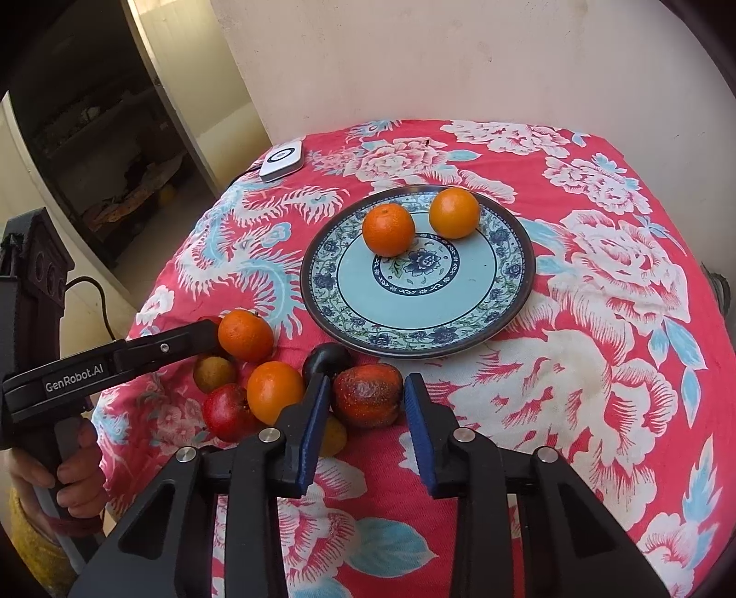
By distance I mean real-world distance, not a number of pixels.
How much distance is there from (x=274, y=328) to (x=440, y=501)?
0.141 m

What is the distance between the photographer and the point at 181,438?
141 mm

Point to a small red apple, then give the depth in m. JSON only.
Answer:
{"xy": [228, 412], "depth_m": 0.123}

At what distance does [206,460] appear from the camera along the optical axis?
2.59 inches

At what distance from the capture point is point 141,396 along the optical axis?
0.551 feet

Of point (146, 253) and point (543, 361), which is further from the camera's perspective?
point (146, 253)

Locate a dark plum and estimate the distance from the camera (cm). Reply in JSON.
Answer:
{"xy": [329, 359], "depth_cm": 13.3}

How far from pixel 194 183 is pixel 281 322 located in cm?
286.8

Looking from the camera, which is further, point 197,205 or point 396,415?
point 197,205

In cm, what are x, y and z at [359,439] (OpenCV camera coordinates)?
(-0.5, 6.3, 12.6)

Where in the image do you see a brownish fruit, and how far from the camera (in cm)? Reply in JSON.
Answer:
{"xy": [214, 371], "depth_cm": 14.5}

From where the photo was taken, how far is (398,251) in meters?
0.176

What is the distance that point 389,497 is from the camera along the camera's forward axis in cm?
10.6

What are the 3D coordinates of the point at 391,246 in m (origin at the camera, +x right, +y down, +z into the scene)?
(0.014, -0.039, 0.173)

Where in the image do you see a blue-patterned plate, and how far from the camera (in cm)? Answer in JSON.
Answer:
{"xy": [416, 317], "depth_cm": 15.5}

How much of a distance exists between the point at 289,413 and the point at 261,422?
0.054 metres

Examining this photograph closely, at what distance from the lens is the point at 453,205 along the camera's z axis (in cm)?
16.6

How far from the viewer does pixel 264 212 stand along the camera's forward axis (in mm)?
274

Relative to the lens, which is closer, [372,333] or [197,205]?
[372,333]

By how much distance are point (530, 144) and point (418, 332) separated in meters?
0.296

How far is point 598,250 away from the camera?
151 mm

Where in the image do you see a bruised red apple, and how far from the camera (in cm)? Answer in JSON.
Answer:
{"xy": [368, 400], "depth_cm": 11.1}
